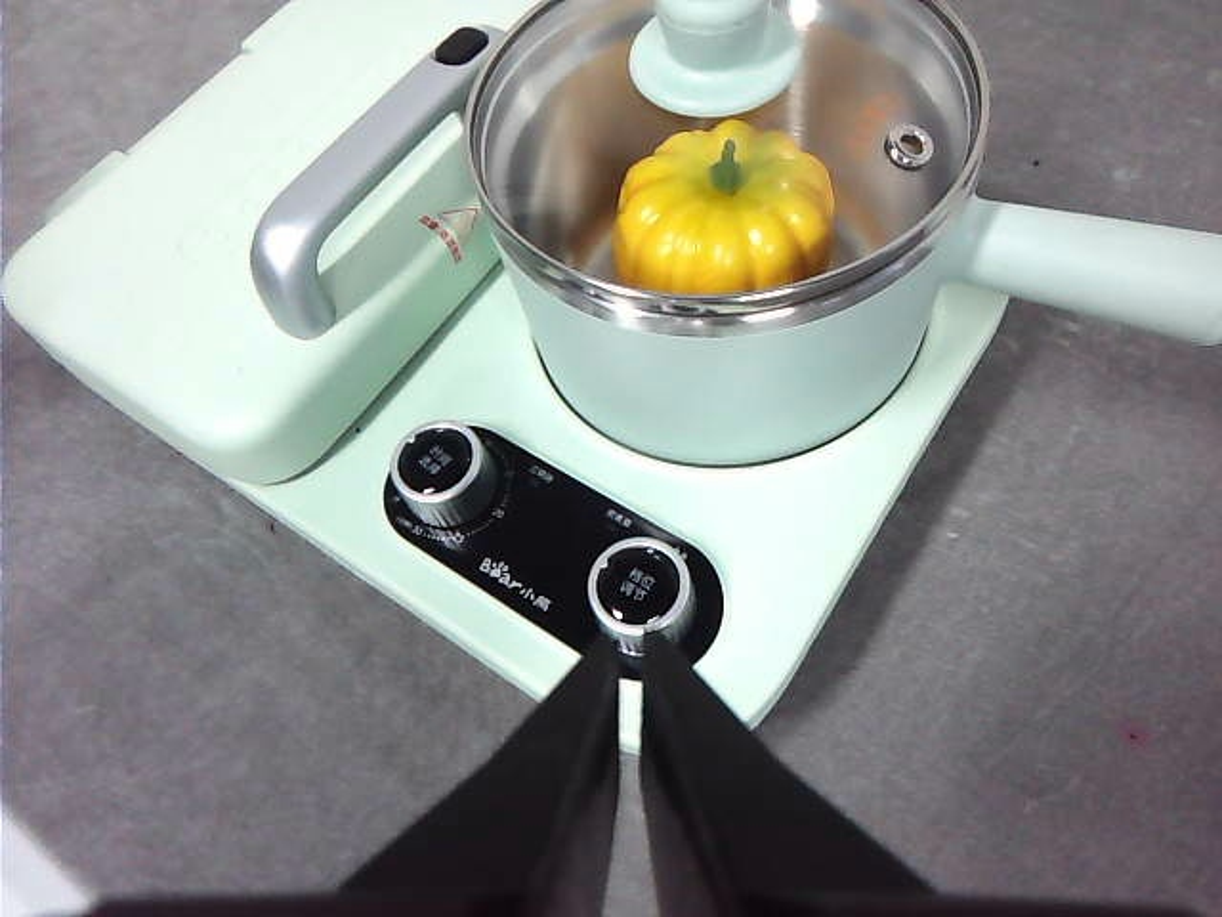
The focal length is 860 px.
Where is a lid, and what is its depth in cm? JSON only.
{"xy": [884, 96], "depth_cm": 27.1}
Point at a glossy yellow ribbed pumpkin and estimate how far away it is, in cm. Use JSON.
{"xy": [728, 211], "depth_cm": 29.2}
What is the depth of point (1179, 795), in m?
0.288
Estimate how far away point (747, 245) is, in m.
0.287
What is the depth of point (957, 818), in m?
0.293
